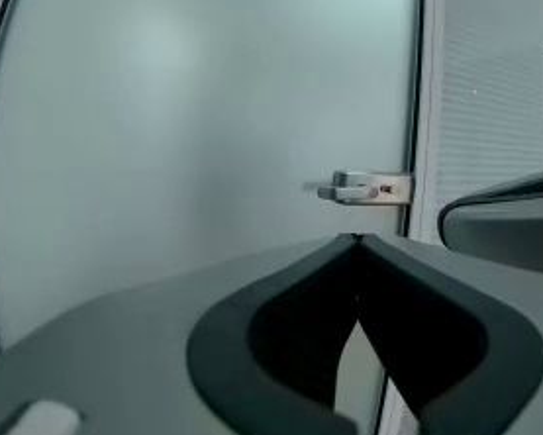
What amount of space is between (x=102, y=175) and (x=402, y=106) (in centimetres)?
59.9

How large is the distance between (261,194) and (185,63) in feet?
0.91

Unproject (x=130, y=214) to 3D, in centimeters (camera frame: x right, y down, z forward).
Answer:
(-25.0, 0.5, 54.8)

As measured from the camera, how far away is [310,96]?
52.8cm

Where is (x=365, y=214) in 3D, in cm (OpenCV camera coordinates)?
(19.2, 0.0, 61.0)

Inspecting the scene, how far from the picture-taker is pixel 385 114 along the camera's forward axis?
0.56m

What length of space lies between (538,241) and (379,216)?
536mm

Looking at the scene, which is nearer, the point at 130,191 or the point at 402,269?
the point at 402,269

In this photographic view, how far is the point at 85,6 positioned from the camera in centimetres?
42.5

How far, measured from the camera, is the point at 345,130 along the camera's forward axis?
0.56 m

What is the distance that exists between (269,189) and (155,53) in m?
0.32

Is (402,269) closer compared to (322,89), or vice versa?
(402,269)

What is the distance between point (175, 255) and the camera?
1.915 feet

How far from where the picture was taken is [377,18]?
49.3cm

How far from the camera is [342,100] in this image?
53.8 centimetres

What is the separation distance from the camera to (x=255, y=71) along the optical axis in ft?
1.65

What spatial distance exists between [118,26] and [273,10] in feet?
0.95

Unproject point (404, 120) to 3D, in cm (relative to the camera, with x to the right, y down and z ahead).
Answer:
(28.3, -19.6, 56.7)

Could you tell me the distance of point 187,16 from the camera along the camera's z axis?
45.6 cm

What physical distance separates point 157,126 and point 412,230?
530mm
